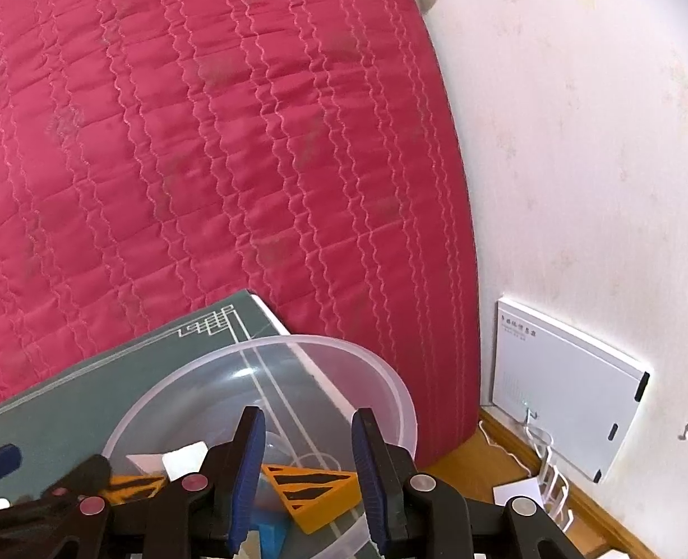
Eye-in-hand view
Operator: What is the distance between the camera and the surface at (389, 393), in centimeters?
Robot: It's 21.2 centimeters away.
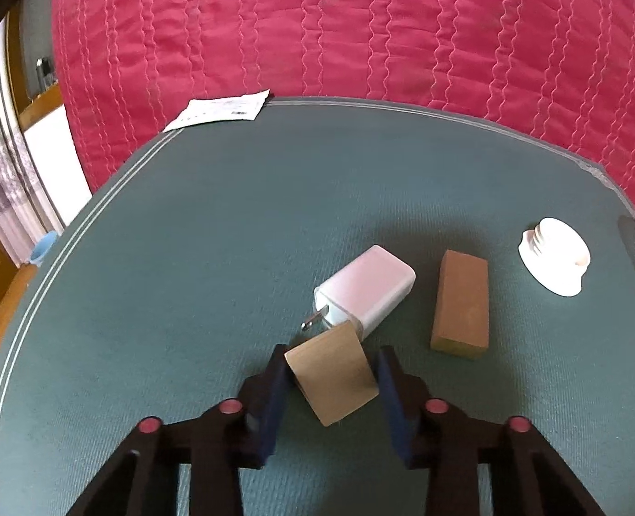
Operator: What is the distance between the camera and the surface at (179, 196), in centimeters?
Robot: It's 22.5 centimeters away.
